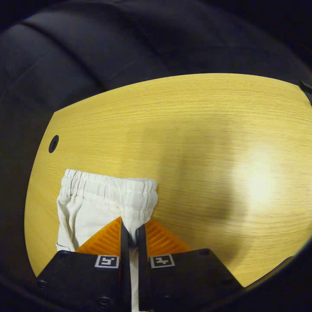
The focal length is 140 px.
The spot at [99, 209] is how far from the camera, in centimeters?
15 centimeters

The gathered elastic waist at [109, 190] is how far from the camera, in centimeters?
15 centimeters

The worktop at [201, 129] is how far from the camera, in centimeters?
16 centimeters

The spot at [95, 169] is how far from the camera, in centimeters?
20 centimeters

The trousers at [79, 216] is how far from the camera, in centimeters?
16 centimeters

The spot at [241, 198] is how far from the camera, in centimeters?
11 centimeters

